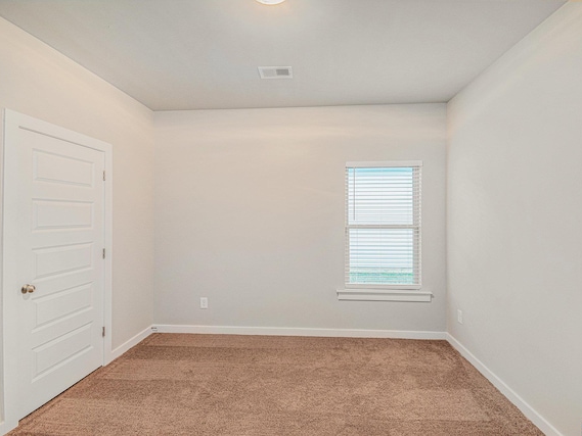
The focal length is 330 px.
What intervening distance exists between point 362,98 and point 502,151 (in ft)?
5.04

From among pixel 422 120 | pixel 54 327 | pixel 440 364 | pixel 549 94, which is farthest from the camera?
pixel 422 120

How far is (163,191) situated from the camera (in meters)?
4.00

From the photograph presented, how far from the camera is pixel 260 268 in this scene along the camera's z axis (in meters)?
3.92

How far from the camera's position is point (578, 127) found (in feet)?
6.10

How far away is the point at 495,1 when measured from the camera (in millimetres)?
1917

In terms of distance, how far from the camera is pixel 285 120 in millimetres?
3880

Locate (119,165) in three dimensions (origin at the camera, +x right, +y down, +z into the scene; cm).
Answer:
(-173, -53, 334)

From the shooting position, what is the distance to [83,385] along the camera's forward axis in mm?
2754

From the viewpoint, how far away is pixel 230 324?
395cm

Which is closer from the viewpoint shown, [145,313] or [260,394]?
[260,394]

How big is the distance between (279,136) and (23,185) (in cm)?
247

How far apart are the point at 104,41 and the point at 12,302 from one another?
6.29 feet

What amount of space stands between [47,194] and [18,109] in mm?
606

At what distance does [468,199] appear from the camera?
3.16 meters

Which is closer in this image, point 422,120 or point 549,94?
point 549,94

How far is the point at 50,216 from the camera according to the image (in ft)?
8.22

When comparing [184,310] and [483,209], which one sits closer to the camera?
[483,209]

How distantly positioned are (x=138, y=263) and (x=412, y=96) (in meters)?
3.52

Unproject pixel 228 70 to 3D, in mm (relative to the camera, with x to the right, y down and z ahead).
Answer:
(-544, -1286, 2882)

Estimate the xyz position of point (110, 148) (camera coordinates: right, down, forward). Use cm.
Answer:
(-173, -67, 319)

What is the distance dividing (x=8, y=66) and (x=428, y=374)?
13.0 feet

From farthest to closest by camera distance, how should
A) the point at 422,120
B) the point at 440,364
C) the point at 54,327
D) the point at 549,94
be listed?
the point at 422,120 → the point at 440,364 → the point at 54,327 → the point at 549,94
